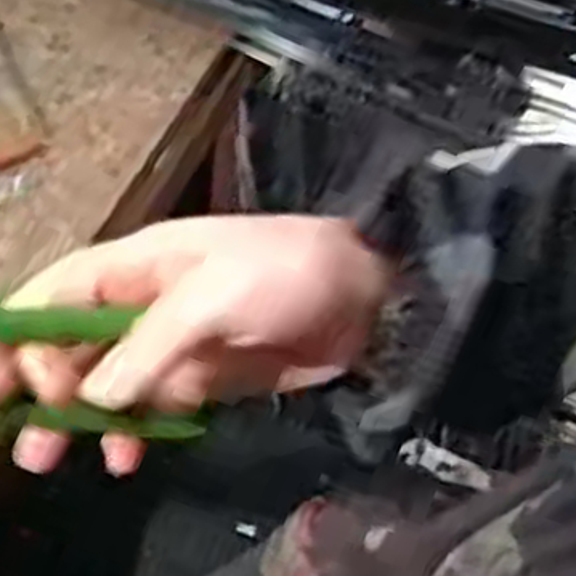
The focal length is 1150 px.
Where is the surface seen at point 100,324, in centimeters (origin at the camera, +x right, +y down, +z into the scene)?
(-5.9, 1.2, 36.3)

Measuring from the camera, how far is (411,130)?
0.583m

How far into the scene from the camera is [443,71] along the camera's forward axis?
22.42 inches

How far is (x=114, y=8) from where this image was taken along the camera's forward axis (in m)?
0.586

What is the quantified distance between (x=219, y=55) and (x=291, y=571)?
9.78 inches

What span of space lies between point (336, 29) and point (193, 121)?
85mm

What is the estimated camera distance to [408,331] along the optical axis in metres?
0.381

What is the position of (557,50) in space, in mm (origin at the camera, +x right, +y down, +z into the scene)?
(134, -119, 578)

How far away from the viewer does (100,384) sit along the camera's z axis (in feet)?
1.168

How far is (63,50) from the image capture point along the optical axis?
577 millimetres

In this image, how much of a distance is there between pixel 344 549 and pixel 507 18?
0.269 meters

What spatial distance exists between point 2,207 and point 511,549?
0.285 meters

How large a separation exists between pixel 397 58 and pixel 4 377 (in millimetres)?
286

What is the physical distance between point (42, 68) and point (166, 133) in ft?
0.251

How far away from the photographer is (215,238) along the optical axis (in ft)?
1.210

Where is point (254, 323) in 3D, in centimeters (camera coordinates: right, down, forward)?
(-1.0, 1.0, 35.3)

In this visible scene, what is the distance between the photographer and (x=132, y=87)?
1.860 ft

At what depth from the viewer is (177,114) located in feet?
1.839
